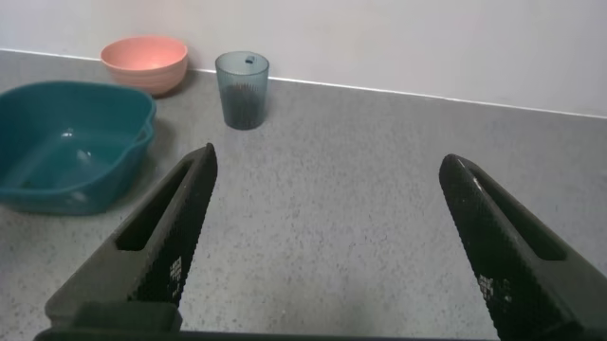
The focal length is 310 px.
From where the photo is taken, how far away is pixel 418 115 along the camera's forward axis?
63.2 centimetres

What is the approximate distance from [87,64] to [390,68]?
64.4 centimetres

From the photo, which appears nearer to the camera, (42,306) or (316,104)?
(42,306)

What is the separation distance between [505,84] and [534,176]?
0.257 metres

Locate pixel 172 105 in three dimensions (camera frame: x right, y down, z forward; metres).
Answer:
(-0.240, -0.127, 0.569)

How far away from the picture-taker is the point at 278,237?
38.6cm

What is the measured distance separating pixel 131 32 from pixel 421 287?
0.697m

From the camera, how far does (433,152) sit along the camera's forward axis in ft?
1.789

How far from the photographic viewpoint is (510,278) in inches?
3.14

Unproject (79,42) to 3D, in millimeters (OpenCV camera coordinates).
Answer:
(-465, -276, 638)

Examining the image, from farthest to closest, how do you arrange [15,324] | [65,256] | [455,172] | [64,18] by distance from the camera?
[64,18], [65,256], [15,324], [455,172]

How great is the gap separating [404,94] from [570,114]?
394mm

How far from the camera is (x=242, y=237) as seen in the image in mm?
380

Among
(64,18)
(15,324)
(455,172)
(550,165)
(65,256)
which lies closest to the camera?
(455,172)

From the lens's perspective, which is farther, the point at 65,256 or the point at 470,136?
the point at 470,136

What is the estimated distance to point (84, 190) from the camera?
327 millimetres

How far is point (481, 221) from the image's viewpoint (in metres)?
0.095

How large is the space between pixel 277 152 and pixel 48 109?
342 millimetres

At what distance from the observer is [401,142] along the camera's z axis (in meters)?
0.557

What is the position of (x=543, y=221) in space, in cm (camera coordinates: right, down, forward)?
(35.6, 7.0, 44.7)

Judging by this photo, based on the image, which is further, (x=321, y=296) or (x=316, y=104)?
(x=316, y=104)

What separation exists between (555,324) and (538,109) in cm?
83.0

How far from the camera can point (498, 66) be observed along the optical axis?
64.8cm
